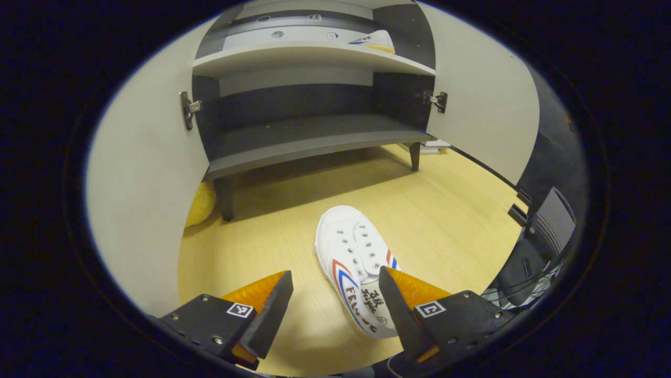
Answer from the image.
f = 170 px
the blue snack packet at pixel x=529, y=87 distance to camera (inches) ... no blue snack packet in view
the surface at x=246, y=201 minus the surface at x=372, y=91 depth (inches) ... -6
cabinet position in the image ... x=309, y=142
